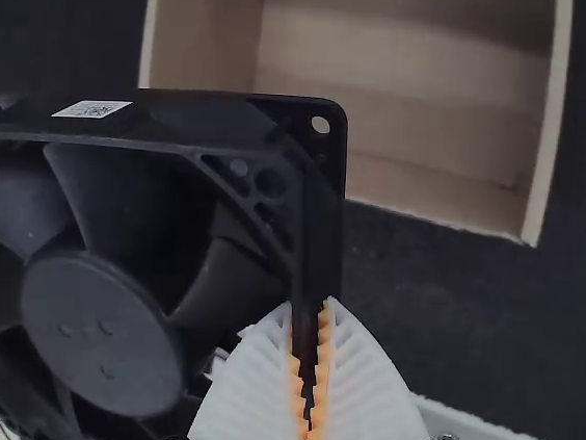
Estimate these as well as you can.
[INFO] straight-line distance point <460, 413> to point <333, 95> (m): 0.194
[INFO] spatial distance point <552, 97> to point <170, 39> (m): 0.163
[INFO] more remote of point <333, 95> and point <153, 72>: point <333, 95>
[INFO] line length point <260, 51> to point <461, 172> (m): 0.130
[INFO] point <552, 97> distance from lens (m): 0.169
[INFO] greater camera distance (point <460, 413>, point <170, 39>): point <460, 413>
